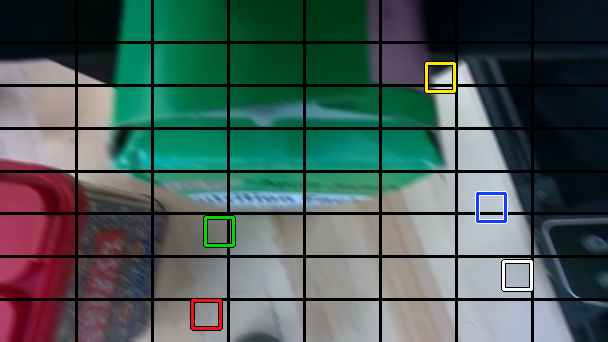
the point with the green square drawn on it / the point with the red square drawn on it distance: 3.8 centimeters
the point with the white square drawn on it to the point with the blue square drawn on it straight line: 3.9 centimeters
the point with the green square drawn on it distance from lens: 14.8 centimeters
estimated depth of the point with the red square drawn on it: 14.1 centimeters
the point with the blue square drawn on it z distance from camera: 17.3 centimeters
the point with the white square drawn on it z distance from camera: 16.9 centimeters
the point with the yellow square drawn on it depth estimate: 18.3 centimeters
